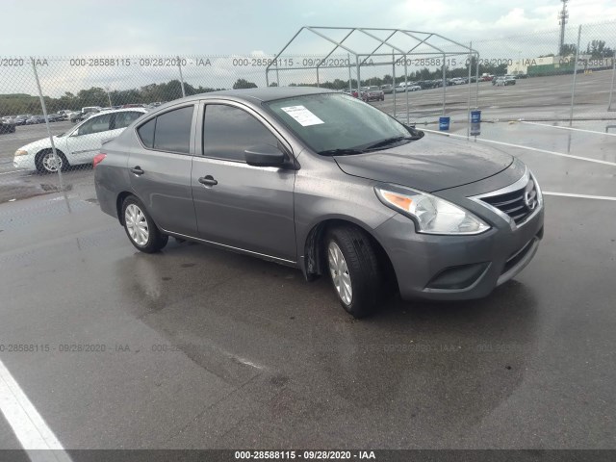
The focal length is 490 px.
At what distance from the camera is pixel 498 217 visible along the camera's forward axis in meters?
3.13

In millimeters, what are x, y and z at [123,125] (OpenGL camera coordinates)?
(-4600, 2630, -12141)

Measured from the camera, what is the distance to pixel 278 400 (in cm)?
281

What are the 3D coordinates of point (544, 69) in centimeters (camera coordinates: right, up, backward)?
(1846, 1259, -3800)

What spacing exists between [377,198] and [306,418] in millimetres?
1450

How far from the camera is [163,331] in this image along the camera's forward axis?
12.3ft

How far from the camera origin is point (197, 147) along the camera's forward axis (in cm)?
447

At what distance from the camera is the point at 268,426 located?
2604 mm

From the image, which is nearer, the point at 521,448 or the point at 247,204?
the point at 521,448

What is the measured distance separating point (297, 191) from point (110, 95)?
58.4 feet

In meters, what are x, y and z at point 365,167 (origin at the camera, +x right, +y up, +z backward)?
(0.41, 0.45, -3.46)

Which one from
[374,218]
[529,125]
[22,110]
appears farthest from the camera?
[22,110]

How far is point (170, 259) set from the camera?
5.35 m

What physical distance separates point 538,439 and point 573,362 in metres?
0.75

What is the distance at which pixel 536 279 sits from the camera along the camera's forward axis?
396 centimetres

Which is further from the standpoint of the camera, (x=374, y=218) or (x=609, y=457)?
(x=374, y=218)

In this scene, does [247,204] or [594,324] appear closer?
[594,324]

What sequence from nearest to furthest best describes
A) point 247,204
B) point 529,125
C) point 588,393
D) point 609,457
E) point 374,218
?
point 609,457 → point 588,393 → point 374,218 → point 247,204 → point 529,125

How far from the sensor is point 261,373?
3.08 meters

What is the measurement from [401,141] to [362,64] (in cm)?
1004

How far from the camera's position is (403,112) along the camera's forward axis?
23375 mm

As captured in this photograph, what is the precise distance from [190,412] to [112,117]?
10981 mm

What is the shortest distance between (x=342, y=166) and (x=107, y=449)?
2280 millimetres
